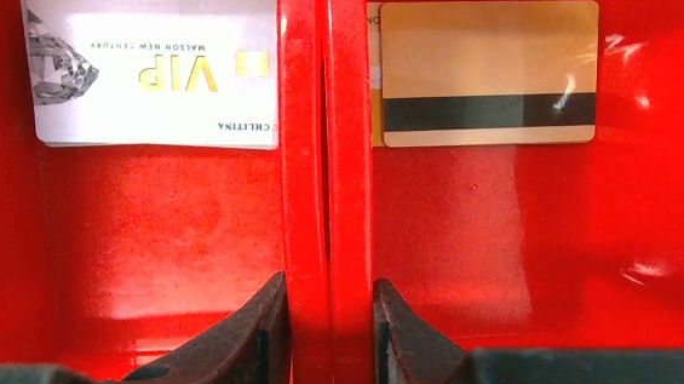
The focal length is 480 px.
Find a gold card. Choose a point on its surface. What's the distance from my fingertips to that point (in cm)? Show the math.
Where the fingertips would meet: pixel (343, 283), depth ≈ 14.9 cm
Gold card: pixel (477, 74), depth ≈ 18.5 cm
Forward = object depth − fingertip depth = 18.5 − 14.9 = 3.6 cm
Right of the fingertips ≈ 5.2 cm
Down from the fingertips ≈ -7.7 cm
Total distance = √(forward² + right² + down²) = √(3.6² + 5.2² + (-7.7)²) = 10.0 cm
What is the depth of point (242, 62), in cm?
16.5
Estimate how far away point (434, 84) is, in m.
0.184
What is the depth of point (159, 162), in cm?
18.4
